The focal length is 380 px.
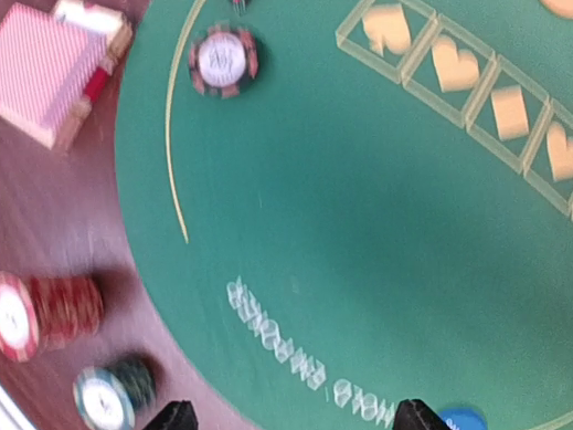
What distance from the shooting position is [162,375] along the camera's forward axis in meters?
0.201

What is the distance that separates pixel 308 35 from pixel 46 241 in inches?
8.29

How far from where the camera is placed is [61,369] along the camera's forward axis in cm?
20.6

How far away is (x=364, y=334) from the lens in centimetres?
19.4

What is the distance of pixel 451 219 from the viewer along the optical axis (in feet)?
0.637

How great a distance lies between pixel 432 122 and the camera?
19.8cm

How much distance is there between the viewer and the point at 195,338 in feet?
0.655

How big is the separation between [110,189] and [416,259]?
182 millimetres

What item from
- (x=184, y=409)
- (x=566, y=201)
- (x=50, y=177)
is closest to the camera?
(x=184, y=409)

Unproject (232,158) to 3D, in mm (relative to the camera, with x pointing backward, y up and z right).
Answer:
(-204, 31, -30)

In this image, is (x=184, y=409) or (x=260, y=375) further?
(x=260, y=375)

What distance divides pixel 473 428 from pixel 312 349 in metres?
0.114

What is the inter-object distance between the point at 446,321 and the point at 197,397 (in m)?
0.151

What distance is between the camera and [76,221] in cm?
21.1

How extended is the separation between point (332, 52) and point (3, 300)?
225 mm

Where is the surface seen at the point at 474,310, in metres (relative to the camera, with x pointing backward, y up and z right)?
(-0.190, -0.054, 0.107)

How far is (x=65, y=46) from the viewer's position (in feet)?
0.593

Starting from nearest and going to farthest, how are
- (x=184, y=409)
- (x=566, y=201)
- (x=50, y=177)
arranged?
(x=184, y=409)
(x=566, y=201)
(x=50, y=177)

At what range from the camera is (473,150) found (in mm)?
195

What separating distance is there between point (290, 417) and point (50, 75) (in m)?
0.243

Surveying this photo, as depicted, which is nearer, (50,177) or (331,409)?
(331,409)

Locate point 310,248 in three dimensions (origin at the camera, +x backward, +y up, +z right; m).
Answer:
(-0.198, -0.018, 0.013)

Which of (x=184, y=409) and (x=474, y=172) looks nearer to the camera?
(x=184, y=409)
